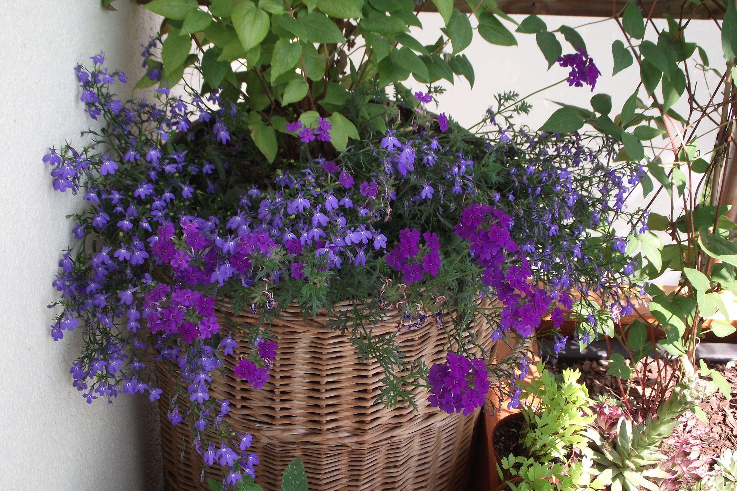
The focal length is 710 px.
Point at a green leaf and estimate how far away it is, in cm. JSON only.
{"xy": [699, 217], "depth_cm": 84.0}
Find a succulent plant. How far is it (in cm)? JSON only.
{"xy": [642, 441], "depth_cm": 84.2}
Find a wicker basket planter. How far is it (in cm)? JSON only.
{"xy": [333, 416], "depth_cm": 74.6}
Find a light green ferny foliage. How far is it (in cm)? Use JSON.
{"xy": [556, 416], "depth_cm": 84.0}
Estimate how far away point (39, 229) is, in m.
0.663
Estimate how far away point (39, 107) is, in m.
0.656
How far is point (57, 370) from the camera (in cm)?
70.8
